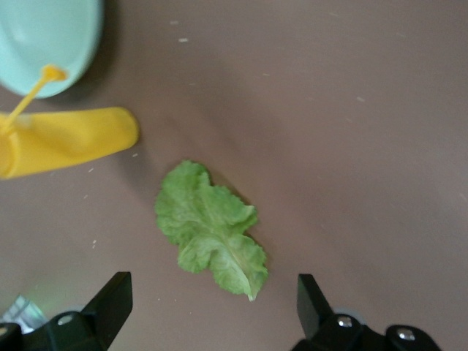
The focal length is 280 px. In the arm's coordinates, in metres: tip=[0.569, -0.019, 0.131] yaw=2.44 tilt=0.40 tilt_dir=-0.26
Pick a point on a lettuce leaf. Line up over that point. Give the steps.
Lettuce leaf: pixel (202, 219)
Spot straight below the gripper: (271, 200)
Error right in the image ≈ -0.075 m
Error up in the image ≈ -0.028 m
Image right, in the arm's axes = (cos(yaw), sin(yaw)) = (cos(2.44), sin(2.44)) = (-0.764, 0.645)
Image up, in the arm's axes = (-sin(yaw), cos(yaw)) = (-0.645, -0.764)
Move = error right × image right + error up × image up = -0.075 × (-0.764, 0.645) + (-0.028) × (-0.645, -0.764) = (0.075, -0.027) m
Goal = tip + move = (0.569, -0.019) + (0.075, -0.027) = (0.644, -0.046) m
Length of the move = √(0.075² + (-0.027)²) = 0.080 m
Lined up to begin with (within 0.02 m)? 0.080 ≥ 0.02, so no
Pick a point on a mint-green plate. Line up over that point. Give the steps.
Mint-green plate: pixel (42, 32)
Spot straight below the gripper: (271, 200)
Error right in the image ≈ -0.260 m
Error up in the image ≈ 0.173 m
Image right, in the arm's axes = (cos(yaw), sin(yaw)) = (cos(2.44), sin(2.44)) = (-0.764, 0.645)
Image up, in the arm's axes = (-sin(yaw), cos(yaw)) = (-0.645, -0.764)
Move = error right × image right + error up × image up = -0.260 × (-0.764, 0.645) + 0.173 × (-0.645, -0.764) = (0.087, -0.300) m
Goal = tip + move = (0.569, -0.019) + (0.087, -0.300) = (0.656, -0.319) m
Length of the move = √(0.087² + (-0.300)²) = 0.312 m
Lined up to begin with (within 0.02 m)? 0.312 ≥ 0.02, so no
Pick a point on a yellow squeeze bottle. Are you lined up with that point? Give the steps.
Yellow squeeze bottle: pixel (51, 140)
Spot straight below the gripper: (271, 200)
Error right in the image ≈ -0.135 m
Error up in the image ≈ 0.073 m
Image right, in the arm's axes = (cos(yaw), sin(yaw)) = (cos(2.44), sin(2.44)) = (-0.764, 0.645)
Image up, in the arm's axes = (-sin(yaw), cos(yaw)) = (-0.645, -0.764)
Move = error right × image right + error up × image up = -0.135 × (-0.764, 0.645) + 0.073 × (-0.645, -0.764) = (0.056, -0.143) m
Goal = tip + move = (0.569, -0.019) + (0.056, -0.143) = (0.625, -0.162) m
Length of the move = √(0.056² + (-0.143)²) = 0.154 m
Lined up (within 0.02 m)? 0.154 ≥ 0.02, so no
